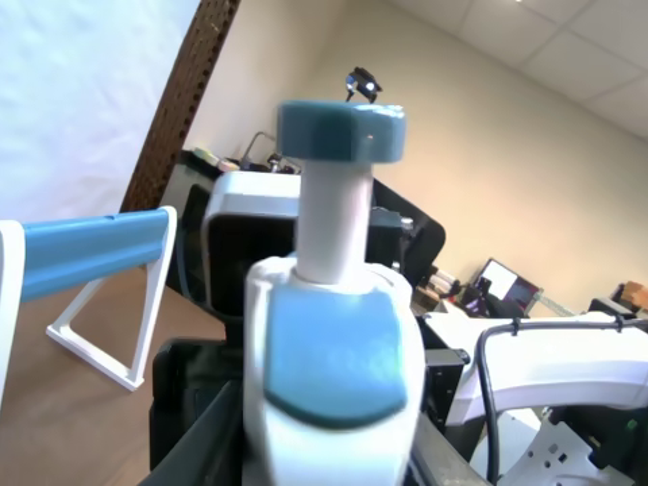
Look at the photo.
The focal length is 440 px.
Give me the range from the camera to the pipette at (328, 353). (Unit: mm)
Looks like 66 millimeters.
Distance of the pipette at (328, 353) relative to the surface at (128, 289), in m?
They're about 0.964 meters apart.
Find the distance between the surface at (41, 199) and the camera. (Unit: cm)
77.9 centimeters or so.
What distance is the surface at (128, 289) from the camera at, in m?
That's 0.927 meters.
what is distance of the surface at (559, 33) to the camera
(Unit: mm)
Approximately 3270 millimeters.
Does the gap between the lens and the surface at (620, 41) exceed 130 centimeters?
yes
